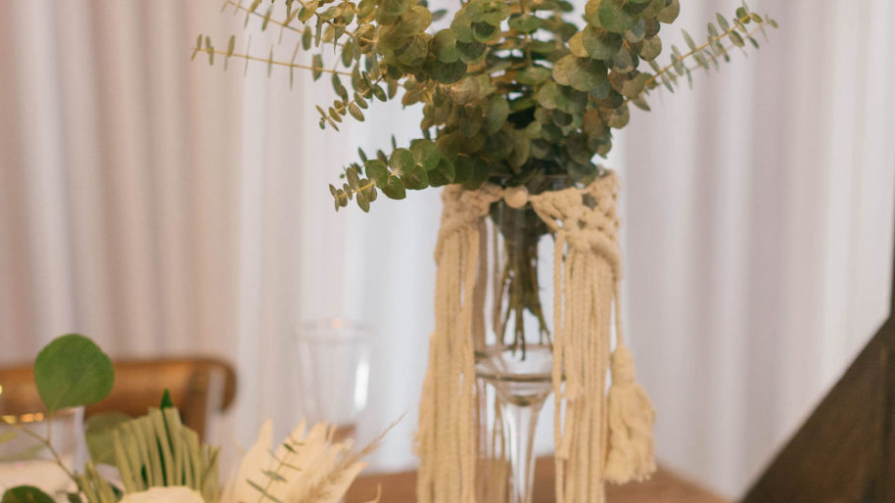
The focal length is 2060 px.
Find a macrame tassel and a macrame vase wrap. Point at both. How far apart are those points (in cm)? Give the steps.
Macrame tassel: at (628, 422), depth ≈ 139.9 cm
Macrame vase wrap: at (577, 401), depth ≈ 138.6 cm
Offset in the image plane ≈ 3.9 cm
Depth offset = 139.9 − 138.6 = 1.3 cm
Straight-line distance = √(offset in the image plane² + depth offset²) = √(3.9² + 1.3²) = 4.1 cm
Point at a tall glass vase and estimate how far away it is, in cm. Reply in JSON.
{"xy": [512, 356], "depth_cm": 141.0}
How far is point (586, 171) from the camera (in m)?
1.364
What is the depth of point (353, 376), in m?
1.688
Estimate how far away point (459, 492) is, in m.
1.425
